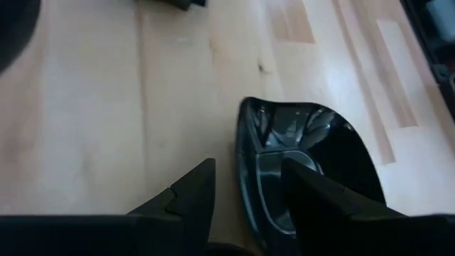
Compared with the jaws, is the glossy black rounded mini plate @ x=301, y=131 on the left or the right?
Right, I think.
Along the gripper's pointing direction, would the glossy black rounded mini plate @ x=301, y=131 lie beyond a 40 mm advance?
no
